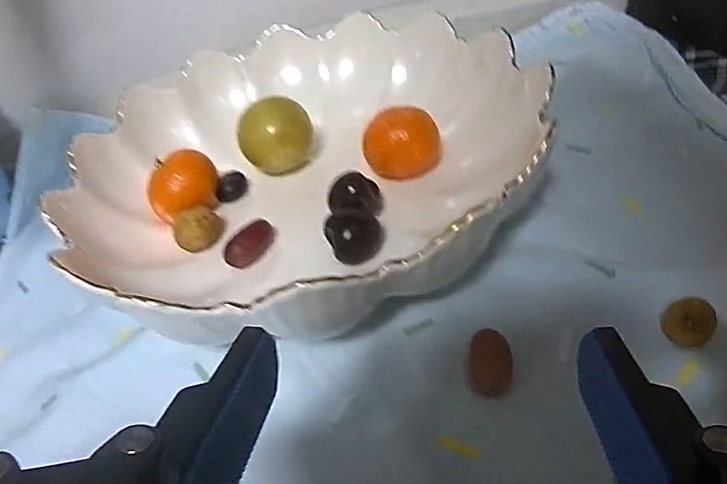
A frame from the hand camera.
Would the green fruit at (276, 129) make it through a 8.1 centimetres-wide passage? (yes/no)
yes
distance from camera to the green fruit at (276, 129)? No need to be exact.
12 inches
